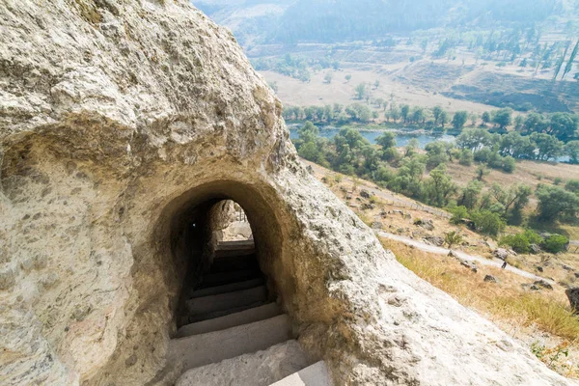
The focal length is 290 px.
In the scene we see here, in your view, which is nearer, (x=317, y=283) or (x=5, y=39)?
(x=5, y=39)

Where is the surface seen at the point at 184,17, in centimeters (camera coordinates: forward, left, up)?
(381, 135, 227)

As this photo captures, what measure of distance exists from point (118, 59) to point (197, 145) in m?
1.18

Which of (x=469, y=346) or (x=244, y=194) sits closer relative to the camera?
(x=469, y=346)

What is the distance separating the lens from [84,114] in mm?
2564

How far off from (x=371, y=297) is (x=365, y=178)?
61.2 m

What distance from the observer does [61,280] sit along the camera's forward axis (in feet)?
9.36

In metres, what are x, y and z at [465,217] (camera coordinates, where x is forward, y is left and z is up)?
(41.94, -25.05, -3.50)

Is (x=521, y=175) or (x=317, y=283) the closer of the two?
(x=317, y=283)

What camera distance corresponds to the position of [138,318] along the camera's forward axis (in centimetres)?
421

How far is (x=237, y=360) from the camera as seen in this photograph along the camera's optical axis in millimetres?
4320

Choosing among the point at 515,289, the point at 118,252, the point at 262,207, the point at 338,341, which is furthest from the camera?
the point at 515,289

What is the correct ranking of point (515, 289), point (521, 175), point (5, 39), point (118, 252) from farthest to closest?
1. point (521, 175)
2. point (515, 289)
3. point (118, 252)
4. point (5, 39)

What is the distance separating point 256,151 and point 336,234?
1.78 meters

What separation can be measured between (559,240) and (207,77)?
47050mm

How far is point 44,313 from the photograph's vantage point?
8.87ft

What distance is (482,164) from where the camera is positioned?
6738cm

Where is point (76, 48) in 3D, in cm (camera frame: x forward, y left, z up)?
(265, 191, 130)

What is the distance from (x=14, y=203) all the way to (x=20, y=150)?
1.48ft

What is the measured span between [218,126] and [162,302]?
3.09 meters

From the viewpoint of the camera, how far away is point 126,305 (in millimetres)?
3885

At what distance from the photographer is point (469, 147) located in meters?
79.6

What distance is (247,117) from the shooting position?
13.3 feet
